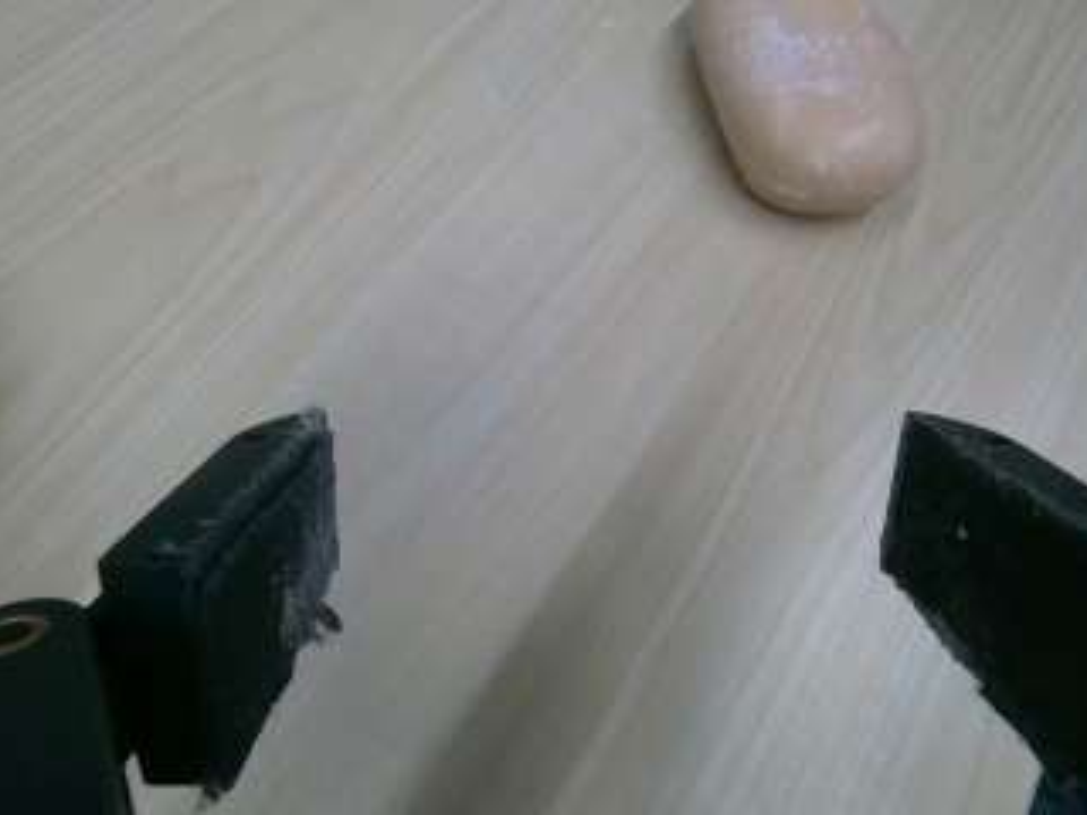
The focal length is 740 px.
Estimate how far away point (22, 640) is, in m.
0.064
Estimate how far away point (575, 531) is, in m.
0.168
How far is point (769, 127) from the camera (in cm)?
19.3
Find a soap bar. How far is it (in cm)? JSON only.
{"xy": [810, 79], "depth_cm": 19.5}
